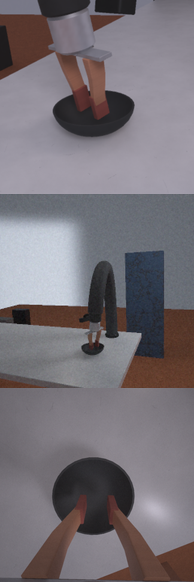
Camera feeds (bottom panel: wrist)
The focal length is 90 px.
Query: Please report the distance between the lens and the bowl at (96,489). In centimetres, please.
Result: 16.6 centimetres
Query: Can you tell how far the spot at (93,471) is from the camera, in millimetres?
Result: 154 millimetres
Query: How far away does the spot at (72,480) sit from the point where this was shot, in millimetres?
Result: 153 millimetres
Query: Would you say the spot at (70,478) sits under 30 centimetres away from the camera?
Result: Yes
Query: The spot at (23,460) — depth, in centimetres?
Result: 15.5 centimetres
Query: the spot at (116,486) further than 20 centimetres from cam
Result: No
